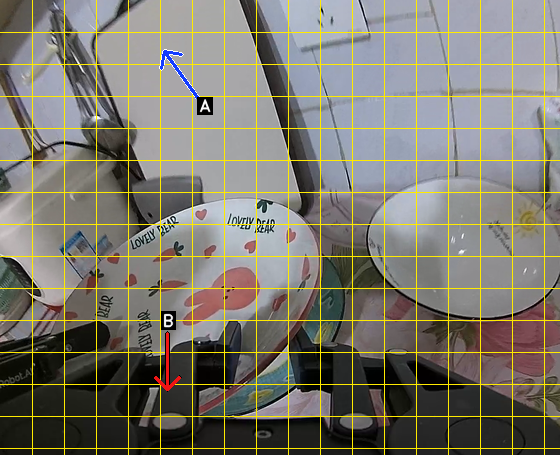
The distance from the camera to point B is 2.5 in.
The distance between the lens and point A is 14.5 in.
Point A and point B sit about 17.1 in from each other.
